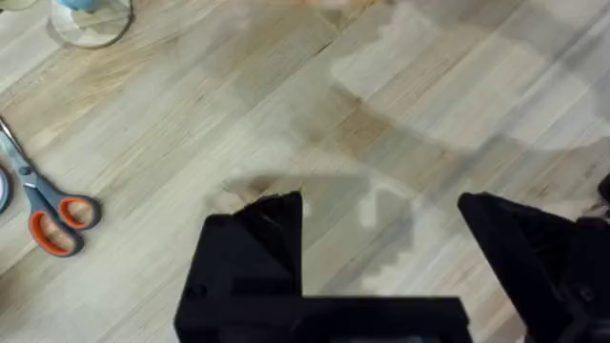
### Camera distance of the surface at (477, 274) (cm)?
44.1 cm

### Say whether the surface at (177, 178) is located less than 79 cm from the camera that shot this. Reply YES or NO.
YES

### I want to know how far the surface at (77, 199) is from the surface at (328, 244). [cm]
31.3 cm

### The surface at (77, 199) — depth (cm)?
42.4 cm

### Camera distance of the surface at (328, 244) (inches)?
17.3 in

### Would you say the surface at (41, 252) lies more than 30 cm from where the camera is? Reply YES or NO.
YES

